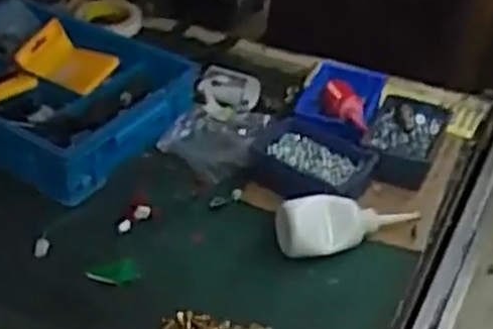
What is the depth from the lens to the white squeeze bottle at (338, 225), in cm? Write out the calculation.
Opposite edges: (275, 231), (420, 214)
Actual size across the line of sight: about 16.7 cm
Size in pixels = sqrt((420 - 275)^2 + (231 - 214)^2) = 146 px
Focal length: about 800 px
Depth = focal length * actual size / size in pixels = 800 * 16.7 / 146 = 91.5 cm
